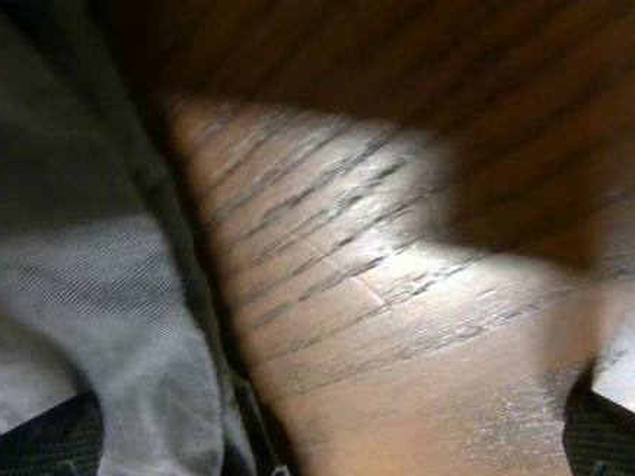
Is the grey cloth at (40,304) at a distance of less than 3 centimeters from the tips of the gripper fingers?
No.
